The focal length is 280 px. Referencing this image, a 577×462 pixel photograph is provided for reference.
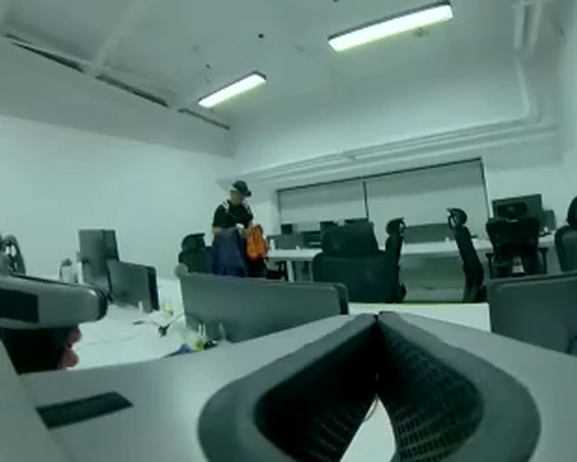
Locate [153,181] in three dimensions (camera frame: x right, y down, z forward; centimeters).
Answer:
(-207.2, -67.5, 432.3)

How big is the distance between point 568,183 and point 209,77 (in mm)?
5133

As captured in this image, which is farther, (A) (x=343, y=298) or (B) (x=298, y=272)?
(B) (x=298, y=272)

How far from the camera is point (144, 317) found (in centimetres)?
150.5

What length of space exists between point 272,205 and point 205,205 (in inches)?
45.14

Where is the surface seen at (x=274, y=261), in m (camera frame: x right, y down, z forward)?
(-0.221, 0.475, 4.544)

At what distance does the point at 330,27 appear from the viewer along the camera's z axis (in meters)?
2.718

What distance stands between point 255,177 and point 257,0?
9.080 ft

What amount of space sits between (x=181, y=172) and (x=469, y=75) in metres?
4.553

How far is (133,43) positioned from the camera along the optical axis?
3.188 metres

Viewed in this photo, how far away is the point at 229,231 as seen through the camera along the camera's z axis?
228.5 cm

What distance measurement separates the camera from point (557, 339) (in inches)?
15.71

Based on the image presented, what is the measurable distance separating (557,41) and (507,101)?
89.6cm

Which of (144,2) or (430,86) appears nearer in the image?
(144,2)

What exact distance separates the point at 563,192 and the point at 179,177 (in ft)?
17.955

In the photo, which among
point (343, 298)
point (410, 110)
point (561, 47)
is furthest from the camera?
point (410, 110)

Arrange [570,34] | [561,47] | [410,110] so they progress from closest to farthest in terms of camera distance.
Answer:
[570,34], [561,47], [410,110]

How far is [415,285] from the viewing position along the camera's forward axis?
364.8cm

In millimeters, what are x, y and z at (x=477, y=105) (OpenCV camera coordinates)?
(2158, -1446, 2543)

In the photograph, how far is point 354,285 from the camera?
152.1cm

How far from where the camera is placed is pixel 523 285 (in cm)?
43.8

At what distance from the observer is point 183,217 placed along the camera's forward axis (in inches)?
183.50

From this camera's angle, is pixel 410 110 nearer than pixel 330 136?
Yes
